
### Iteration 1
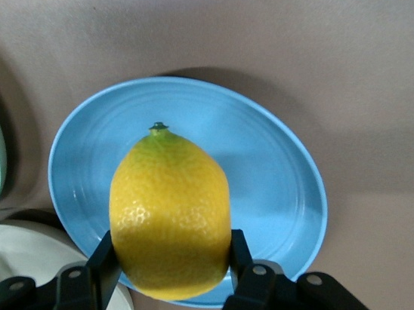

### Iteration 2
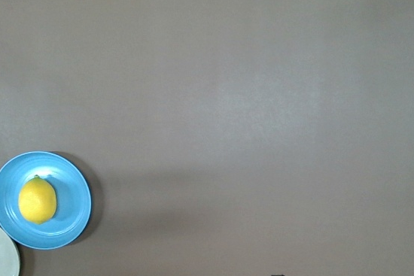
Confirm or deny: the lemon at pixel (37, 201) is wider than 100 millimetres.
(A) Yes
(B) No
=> B
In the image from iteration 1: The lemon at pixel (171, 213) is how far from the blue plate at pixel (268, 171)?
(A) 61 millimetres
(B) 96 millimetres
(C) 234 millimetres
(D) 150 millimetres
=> B
